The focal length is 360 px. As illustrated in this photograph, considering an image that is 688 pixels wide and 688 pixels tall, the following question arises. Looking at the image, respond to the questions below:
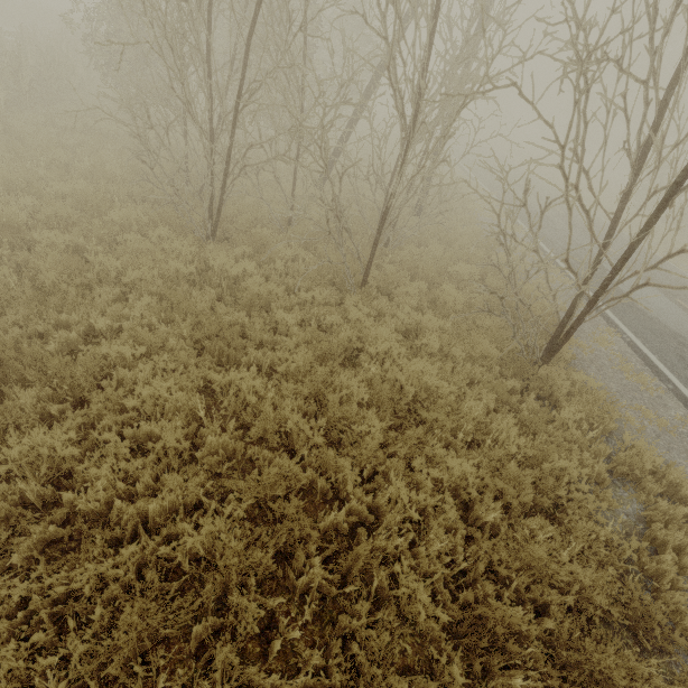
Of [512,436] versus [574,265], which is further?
[574,265]

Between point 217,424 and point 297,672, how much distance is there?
266cm

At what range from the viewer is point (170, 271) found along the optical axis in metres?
6.41

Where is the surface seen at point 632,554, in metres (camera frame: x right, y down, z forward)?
(3.32, 2.41, 4.09)

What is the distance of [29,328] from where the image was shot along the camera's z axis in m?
4.88

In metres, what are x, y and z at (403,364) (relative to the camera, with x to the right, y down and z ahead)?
(0.97, 0.34, 5.80)

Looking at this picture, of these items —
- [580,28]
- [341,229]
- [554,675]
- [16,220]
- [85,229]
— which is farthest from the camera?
[85,229]

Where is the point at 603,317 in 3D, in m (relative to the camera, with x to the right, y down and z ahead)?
(7.12, -0.72, 9.82)

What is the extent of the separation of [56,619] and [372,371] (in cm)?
417

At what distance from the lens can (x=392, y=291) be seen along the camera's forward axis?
8.22 meters

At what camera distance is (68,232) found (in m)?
6.81

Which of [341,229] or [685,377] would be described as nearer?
[341,229]

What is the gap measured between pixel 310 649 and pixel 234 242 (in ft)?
24.6

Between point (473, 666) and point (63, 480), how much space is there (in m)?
4.27

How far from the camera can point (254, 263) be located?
287 inches

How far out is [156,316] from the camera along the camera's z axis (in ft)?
18.8

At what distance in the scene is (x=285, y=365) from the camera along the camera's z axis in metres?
5.21

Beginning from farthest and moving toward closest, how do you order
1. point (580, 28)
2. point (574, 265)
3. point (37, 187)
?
1. point (574, 265)
2. point (37, 187)
3. point (580, 28)

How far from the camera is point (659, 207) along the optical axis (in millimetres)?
4119

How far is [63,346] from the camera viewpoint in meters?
5.02

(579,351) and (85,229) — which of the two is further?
(579,351)

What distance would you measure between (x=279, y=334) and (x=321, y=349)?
1186 mm
